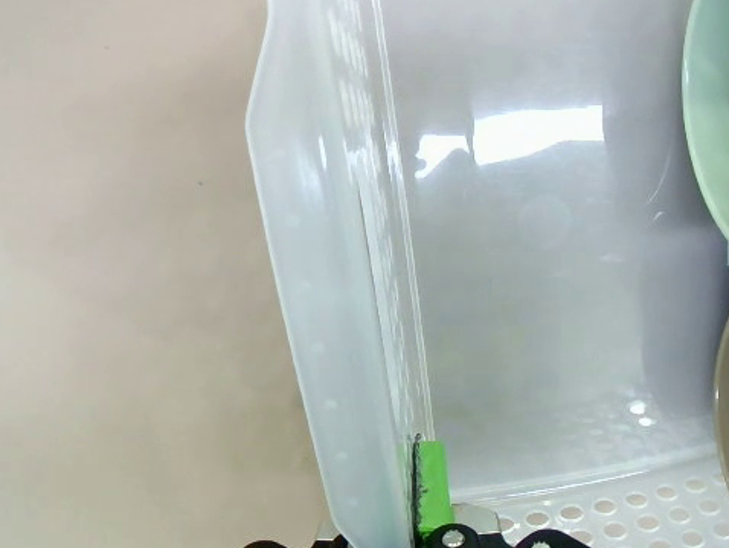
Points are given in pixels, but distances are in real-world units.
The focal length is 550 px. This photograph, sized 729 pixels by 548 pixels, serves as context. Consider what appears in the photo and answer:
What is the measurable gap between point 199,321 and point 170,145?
0.181 ft

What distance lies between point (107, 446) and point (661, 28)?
24.2 cm

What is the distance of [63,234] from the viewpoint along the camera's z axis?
6.48 inches

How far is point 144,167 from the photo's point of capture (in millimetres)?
157

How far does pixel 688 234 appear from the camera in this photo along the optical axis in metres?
0.165

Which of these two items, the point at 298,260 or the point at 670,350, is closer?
the point at 298,260

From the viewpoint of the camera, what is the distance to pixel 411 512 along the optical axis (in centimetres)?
10.9

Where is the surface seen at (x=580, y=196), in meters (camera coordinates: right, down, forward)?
(0.067, -0.025, 0.163)

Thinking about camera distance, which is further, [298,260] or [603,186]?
[603,186]

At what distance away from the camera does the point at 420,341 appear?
18.1cm

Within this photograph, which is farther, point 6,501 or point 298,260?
point 6,501

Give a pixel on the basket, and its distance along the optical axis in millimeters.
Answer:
[328,240], 81 millimeters

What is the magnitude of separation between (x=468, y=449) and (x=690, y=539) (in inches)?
3.55

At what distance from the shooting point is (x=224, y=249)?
0.163 m

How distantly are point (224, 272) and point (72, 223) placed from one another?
0.182 ft

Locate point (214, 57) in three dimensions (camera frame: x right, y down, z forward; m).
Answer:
(-0.043, -0.062, 0.147)

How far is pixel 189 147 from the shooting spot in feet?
0.508

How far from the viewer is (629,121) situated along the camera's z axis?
15.6 cm
